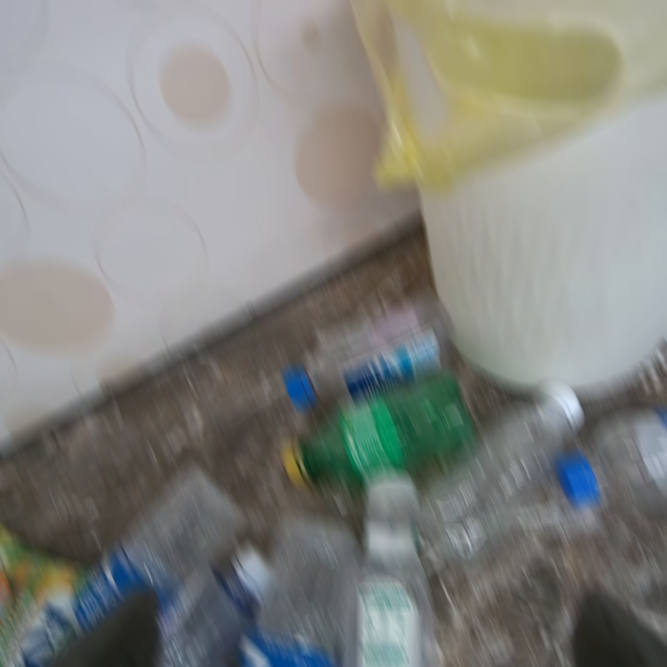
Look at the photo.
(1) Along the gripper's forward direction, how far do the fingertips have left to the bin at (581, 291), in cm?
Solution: 19.2 cm
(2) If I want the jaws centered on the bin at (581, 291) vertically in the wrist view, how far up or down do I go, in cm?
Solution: 1.3 cm up
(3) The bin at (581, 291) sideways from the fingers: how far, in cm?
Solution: 13.8 cm to the right
